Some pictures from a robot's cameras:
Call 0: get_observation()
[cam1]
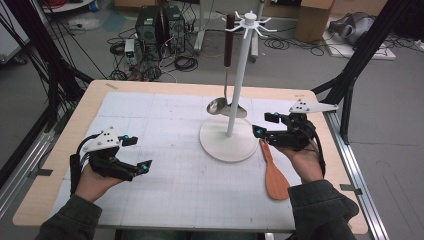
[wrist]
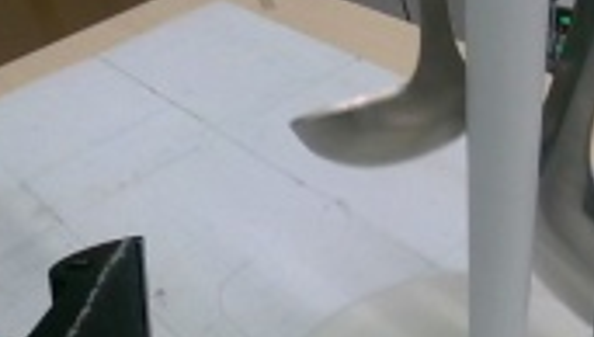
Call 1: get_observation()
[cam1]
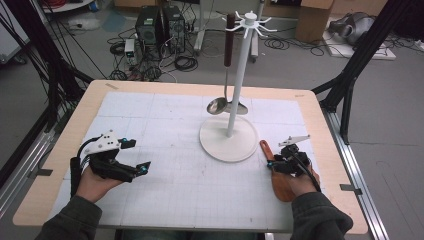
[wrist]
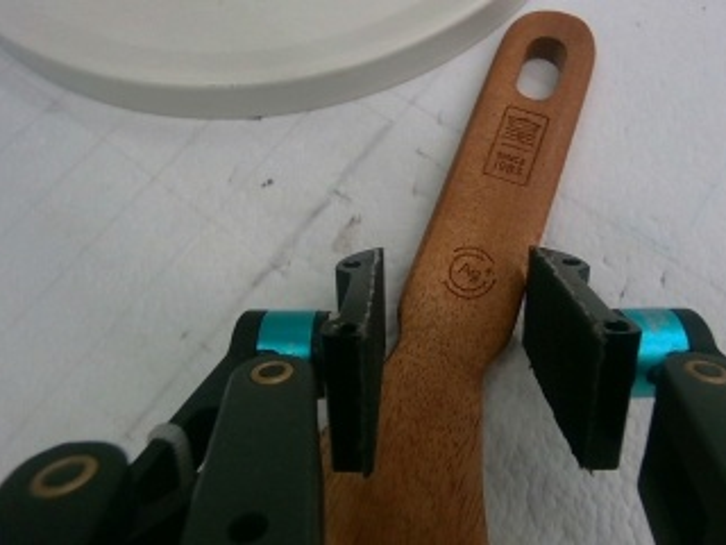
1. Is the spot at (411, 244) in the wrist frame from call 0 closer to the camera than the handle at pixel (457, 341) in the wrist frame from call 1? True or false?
false
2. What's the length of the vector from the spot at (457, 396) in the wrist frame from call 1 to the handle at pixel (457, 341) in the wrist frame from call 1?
approximately 11mm
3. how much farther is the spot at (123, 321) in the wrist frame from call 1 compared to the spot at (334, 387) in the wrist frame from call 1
approximately 47mm
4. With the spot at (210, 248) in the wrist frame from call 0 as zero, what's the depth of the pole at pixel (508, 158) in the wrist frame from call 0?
approximately -238mm
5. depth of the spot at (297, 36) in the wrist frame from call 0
approximately 642mm
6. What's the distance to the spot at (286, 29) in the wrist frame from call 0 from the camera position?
approximately 653mm
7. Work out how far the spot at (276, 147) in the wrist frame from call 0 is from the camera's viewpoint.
approximately 509mm
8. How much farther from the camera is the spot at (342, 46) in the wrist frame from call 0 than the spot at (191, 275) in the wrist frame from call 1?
535mm
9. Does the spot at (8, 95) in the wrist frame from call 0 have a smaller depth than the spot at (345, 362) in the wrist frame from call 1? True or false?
false
